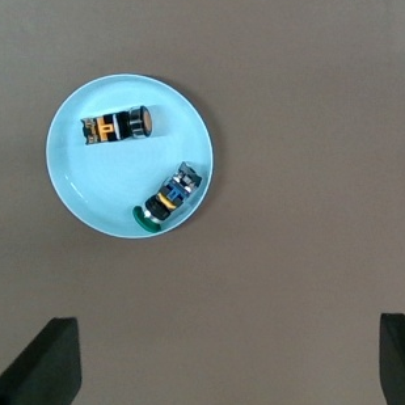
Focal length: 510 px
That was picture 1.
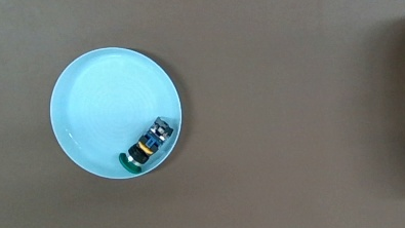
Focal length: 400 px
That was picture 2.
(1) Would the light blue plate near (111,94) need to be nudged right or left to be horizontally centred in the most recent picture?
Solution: right
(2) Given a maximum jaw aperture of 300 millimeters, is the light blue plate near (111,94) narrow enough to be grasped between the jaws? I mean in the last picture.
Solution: yes
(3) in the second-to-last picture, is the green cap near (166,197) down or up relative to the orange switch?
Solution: down
